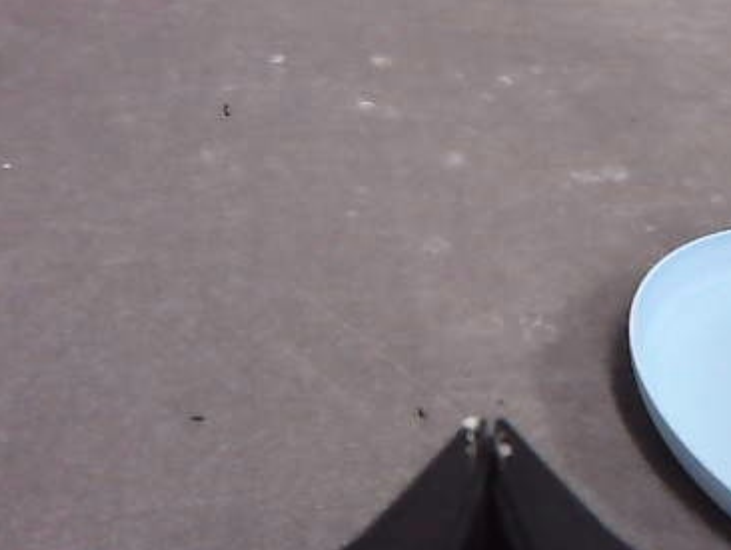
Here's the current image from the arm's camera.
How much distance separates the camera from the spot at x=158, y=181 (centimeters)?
Somewhere near 44.2 cm.
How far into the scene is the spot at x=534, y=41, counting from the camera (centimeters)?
That's 63.7 cm.
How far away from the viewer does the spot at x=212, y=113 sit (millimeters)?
Close to 509 mm.
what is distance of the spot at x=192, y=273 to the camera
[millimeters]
Its depth is about 378 mm.
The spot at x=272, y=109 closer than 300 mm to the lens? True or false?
false
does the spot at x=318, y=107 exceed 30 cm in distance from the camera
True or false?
true
